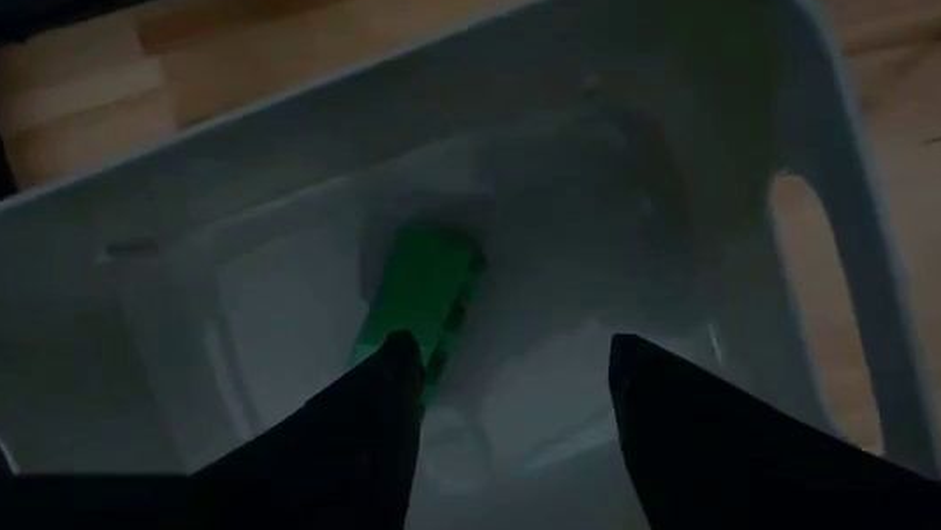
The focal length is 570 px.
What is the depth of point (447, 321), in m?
0.14
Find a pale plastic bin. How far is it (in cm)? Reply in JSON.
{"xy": [820, 154], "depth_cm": 9.0}
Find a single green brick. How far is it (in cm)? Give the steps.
Location: (417, 293)
Edges: (377, 291), (460, 325)
Apparent size = sqrt((460 - 377)^2 + (325 - 291)^2) = 90 px
Physical size ≈ 2.3 cm
Distance = focal length * physical size / apparent size = 570 * 2.3 / 90 = 14.6 cm
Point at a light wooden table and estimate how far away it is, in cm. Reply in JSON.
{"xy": [310, 7], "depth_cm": 16.7}
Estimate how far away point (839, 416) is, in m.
0.17
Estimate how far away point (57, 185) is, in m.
0.10
